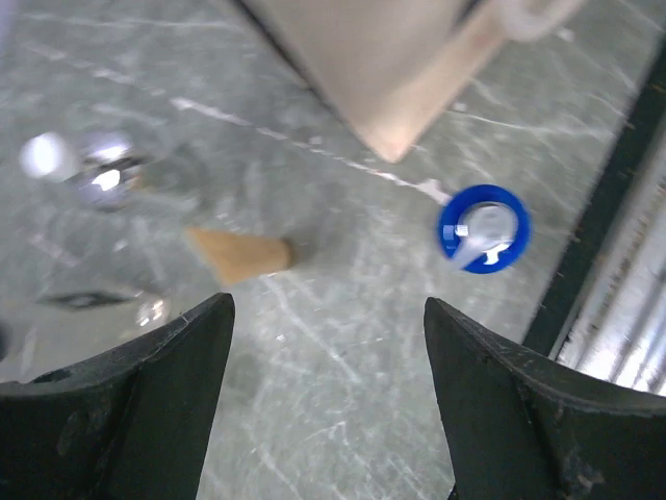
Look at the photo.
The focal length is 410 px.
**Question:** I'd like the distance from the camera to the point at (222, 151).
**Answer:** 440 millimeters

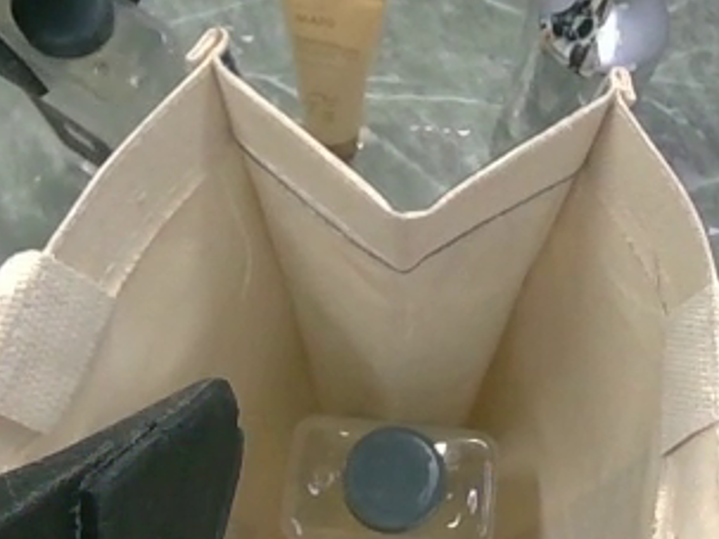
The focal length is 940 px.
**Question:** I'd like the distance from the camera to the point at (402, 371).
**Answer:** 332 millimeters

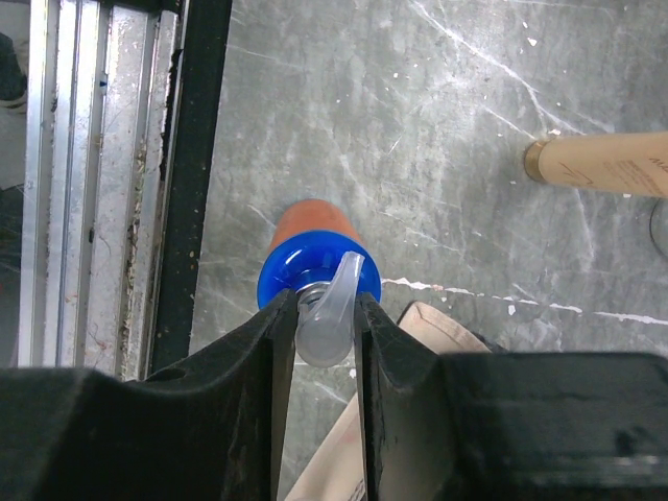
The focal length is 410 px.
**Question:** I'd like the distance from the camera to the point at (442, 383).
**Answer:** 42 millimeters

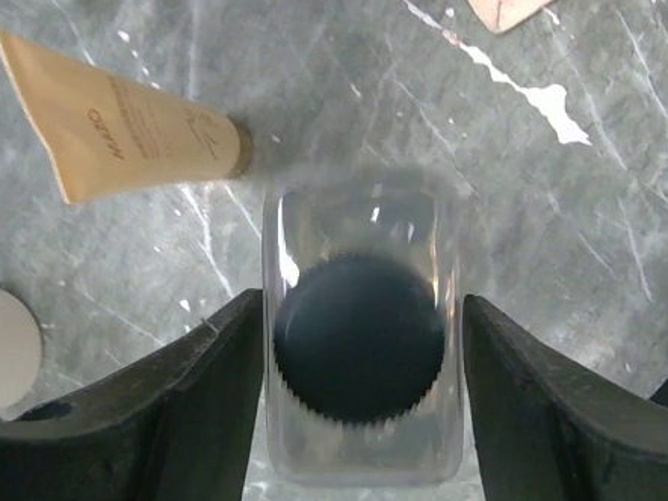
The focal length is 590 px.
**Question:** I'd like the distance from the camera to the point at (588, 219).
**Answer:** 278 millimeters

